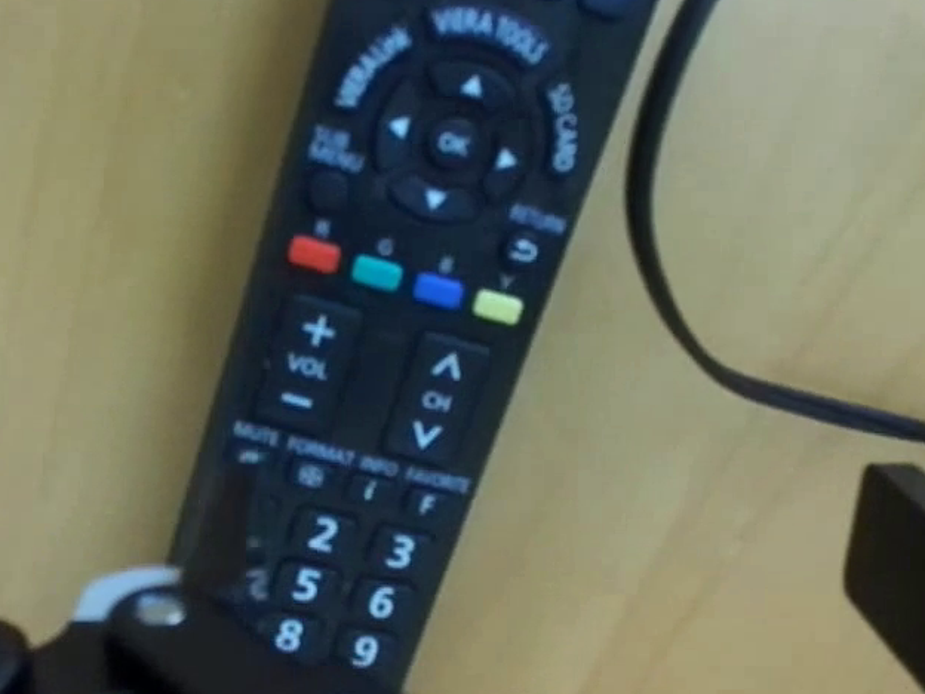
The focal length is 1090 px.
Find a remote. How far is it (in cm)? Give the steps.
Position in the image: (415, 232)
Edges: (279, 181), (552, 283)
Apparent size = √((552 − 279)² + (283 − 181)²) = 291 px
Actual size ≈ 4.8 cm
Depth = focal length × actual size / apparent size = 1090 × 4.8 / 291 = 18.0 cm
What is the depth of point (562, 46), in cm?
16.7
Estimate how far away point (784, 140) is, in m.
0.202
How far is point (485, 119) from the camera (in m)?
0.169
